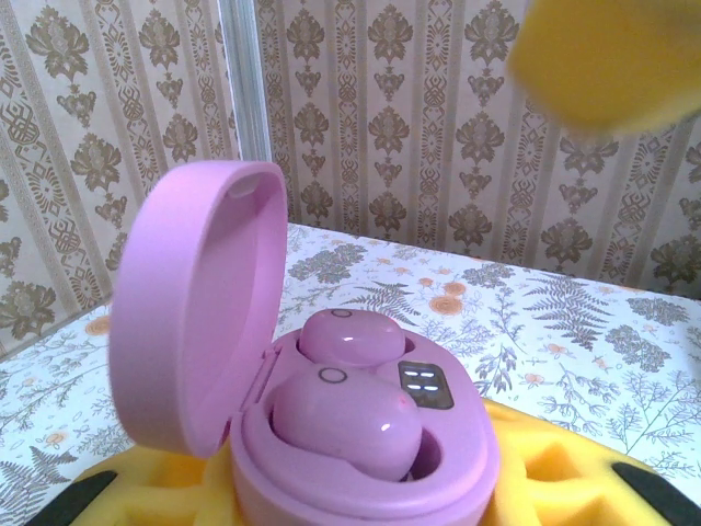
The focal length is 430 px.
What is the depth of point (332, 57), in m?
0.656
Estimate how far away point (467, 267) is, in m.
0.601
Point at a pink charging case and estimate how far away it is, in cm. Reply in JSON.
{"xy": [186, 235], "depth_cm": 4.4}
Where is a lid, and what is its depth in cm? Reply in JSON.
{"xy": [234, 214], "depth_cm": 7.4}
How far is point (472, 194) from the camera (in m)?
0.651
